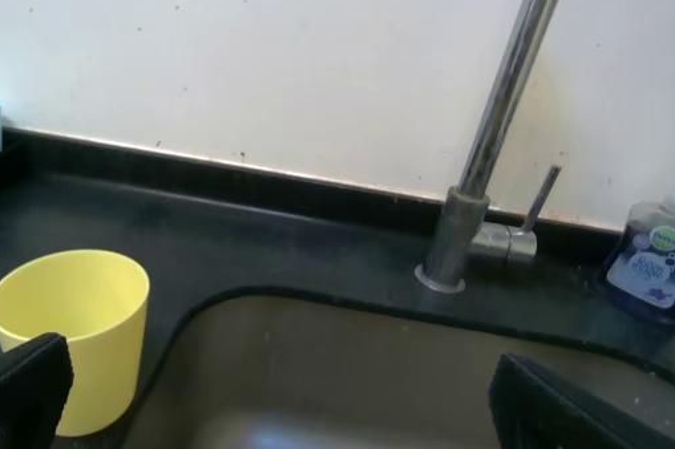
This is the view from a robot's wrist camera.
whats the distance gripper tips -> the faucet near (496, 144)
Use cm. Reply in plain English.
=> That's about 31.8 centimetres.
Teleop check — nudging the hand 50 centimetres forward, would it still be short of the blue soap bottle near (662, 258)?
=> no
how far is the blue soap bottle near (662, 258) off the gripper centerline, left or right in cm? Reply in plain English.
=> Approximately 33.3 centimetres right.
